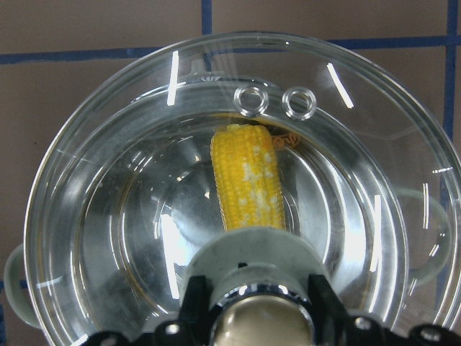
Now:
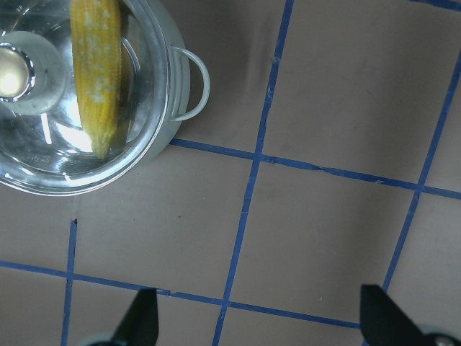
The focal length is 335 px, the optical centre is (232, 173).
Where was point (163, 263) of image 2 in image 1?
out of view
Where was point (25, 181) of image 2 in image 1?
out of view
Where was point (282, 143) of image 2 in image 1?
out of view
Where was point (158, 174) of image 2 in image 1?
hidden
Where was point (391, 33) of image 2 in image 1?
out of view
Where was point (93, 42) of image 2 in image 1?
[258, 199]
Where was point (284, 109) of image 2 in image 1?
out of view
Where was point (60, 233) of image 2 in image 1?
out of view
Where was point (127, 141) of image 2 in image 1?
hidden
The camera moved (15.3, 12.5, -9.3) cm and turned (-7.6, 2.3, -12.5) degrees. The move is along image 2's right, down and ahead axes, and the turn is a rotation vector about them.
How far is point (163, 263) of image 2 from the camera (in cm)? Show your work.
Match in image 1: out of view, so can't triangulate
Depth ≈ 50.9 cm
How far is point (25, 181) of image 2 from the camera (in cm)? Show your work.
Match in image 1: out of view, so can't triangulate
Depth ≈ 34.4 cm
